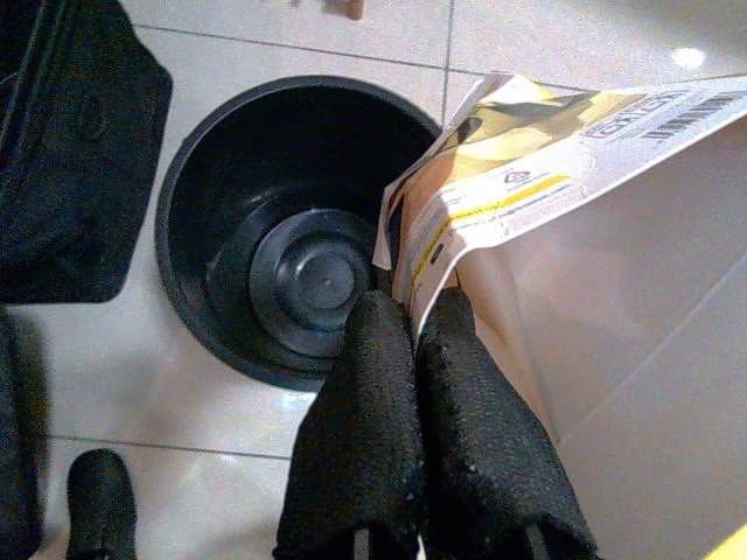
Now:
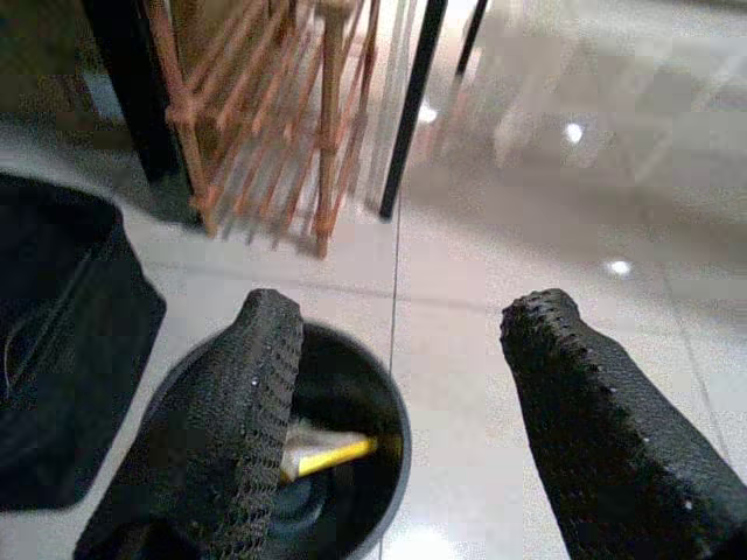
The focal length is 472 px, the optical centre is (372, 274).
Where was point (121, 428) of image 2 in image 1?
[145, 222]
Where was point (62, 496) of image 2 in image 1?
[97, 291]
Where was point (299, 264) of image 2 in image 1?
[328, 26]
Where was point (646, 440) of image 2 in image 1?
on the gripper
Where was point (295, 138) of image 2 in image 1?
out of view
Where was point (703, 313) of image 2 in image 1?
out of view
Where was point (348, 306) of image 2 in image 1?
[391, 80]
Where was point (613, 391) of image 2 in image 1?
on the gripper
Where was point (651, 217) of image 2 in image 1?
out of view
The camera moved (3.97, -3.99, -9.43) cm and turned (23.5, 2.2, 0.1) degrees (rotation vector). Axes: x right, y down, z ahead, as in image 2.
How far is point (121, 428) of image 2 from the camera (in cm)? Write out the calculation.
Match in image 1: (145, 222)
Lens distortion: small
Corrected for the turn = (145, 222) rotated by (-23.5, -2.2, -0.1) degrees = (112, 422)
Parallax in x = 112 - 121 = -9 px, too small to triangulate
Depth by eye ~ 64.3 cm
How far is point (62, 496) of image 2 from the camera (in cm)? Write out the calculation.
Match in image 1: (97, 291)
Lens distortion: small
Corrected for the turn = (97, 291) rotated by (-23.5, -2.2, -0.1) degrees = (40, 504)
Parallax in x = 40 - 62 = -22 px
Pixels from centre = 40 - 372 = -332 px
Depth = (focal length * move right - pixels from centre * move ahead) / parallax = (472 * 3.97 - (-332) * (-9.43)) / (-22) = (1873.84 - 3130.76) / (-22) = -1256.92 / (-22) = 57.1 cm
